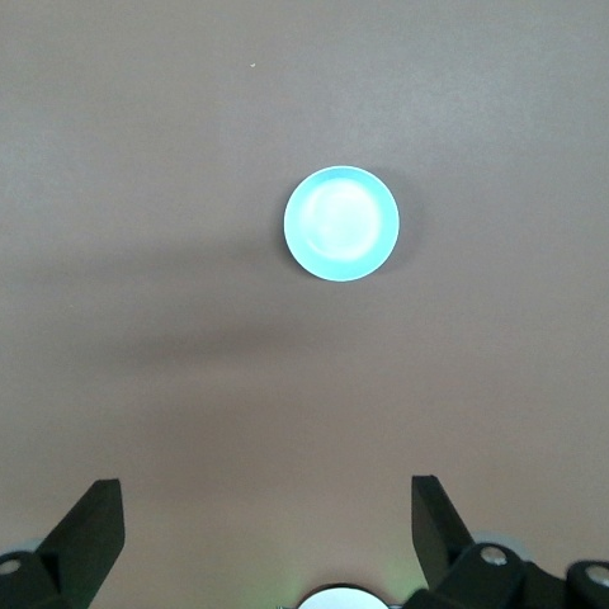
<question>Distance between end-effector fingertips and the blue bowl near [340, 225]? Measure in centimetres. Reply in plain English.</question>
<answer>The blue bowl near [340, 225] lies roughly 41.9 cm from the fingertips.</answer>
